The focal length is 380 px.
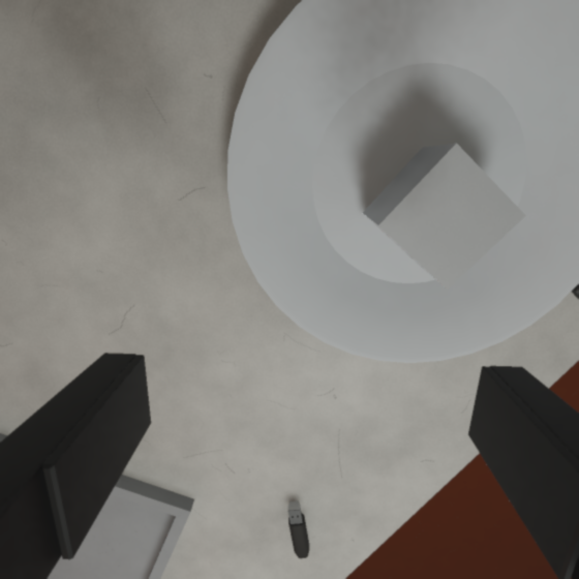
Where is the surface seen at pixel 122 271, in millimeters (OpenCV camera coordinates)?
(-92, -10, 210)

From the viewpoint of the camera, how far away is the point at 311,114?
0.175 m

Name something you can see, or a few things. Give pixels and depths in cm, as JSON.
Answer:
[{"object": "plug", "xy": [298, 530], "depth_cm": 25.3}, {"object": "plate", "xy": [361, 131], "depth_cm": 18.1}]

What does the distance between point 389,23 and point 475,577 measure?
1.631 metres

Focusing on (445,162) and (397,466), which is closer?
(445,162)

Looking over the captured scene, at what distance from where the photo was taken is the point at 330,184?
0.189m

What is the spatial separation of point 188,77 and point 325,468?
0.786 ft

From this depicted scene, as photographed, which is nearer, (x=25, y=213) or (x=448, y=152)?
(x=448, y=152)

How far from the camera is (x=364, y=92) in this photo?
0.575ft

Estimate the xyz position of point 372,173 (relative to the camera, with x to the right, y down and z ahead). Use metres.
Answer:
(0.041, -0.057, 0.187)

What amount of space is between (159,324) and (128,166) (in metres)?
0.086

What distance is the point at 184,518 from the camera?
25.3 centimetres

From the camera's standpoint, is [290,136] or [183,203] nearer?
[290,136]

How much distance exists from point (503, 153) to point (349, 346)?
0.120 meters

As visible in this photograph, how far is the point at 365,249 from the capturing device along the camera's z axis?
19.9cm

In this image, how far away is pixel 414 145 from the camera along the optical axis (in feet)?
0.597

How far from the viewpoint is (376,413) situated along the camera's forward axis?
23.5 centimetres

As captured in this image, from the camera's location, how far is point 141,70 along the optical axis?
0.178m
